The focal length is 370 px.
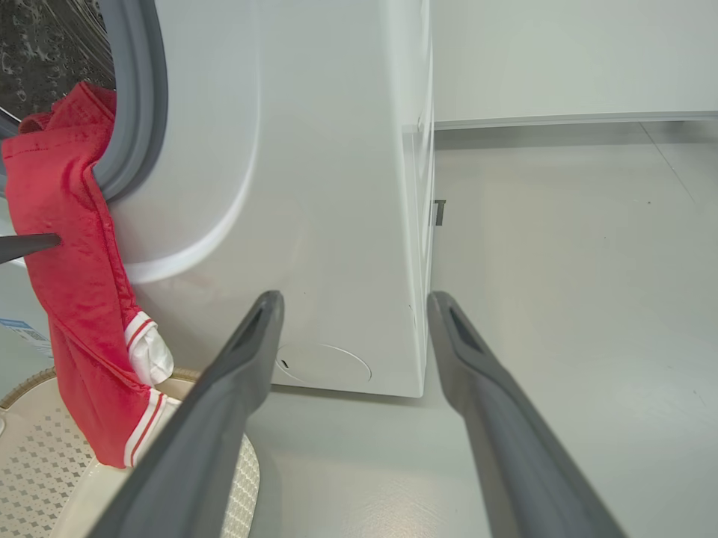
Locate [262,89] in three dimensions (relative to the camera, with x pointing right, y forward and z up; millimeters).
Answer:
(-50, 194, 93)

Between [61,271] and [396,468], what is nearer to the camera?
[61,271]

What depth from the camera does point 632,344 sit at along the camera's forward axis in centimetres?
44.8

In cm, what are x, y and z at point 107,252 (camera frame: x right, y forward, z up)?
(-20.5, 28.9, 1.4)

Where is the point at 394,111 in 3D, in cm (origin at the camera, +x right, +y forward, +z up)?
(1.8, 19.5, 8.1)

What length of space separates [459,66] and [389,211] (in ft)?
1.889

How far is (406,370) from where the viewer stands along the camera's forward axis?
0.370 meters

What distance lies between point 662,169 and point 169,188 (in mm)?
814

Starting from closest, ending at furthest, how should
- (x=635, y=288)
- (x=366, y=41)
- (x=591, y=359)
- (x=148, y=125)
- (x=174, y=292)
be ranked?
(x=366, y=41) → (x=148, y=125) → (x=174, y=292) → (x=591, y=359) → (x=635, y=288)

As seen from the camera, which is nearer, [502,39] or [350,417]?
[350,417]

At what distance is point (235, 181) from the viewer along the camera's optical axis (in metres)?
0.248

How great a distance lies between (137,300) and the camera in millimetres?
340

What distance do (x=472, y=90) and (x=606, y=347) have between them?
0.508m

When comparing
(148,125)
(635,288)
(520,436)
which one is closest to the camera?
(520,436)

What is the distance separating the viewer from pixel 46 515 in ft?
1.119

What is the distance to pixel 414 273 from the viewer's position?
0.290m

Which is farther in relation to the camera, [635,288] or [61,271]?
[635,288]

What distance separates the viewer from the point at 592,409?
1.299ft

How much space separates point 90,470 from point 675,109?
3.470 ft

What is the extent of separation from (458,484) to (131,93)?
422mm

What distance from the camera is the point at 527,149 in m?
0.795

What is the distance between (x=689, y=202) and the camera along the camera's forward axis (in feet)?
2.026
